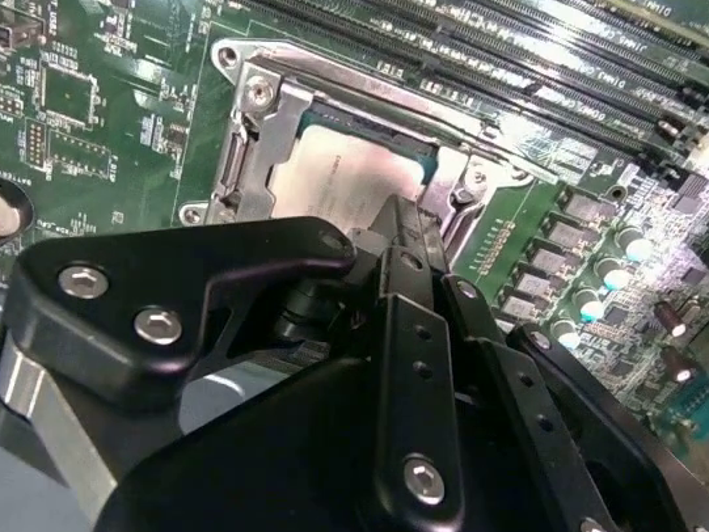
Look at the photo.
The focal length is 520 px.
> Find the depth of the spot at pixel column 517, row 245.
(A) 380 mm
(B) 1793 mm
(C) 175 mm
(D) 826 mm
(C)
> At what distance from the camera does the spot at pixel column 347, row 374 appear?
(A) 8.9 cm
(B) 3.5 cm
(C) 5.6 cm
(A)
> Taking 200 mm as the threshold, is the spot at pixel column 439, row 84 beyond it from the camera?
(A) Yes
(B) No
(B)
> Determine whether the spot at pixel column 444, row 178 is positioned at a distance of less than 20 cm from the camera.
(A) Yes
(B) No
(A)
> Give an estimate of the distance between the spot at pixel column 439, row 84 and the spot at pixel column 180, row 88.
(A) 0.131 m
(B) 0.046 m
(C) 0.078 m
(C)
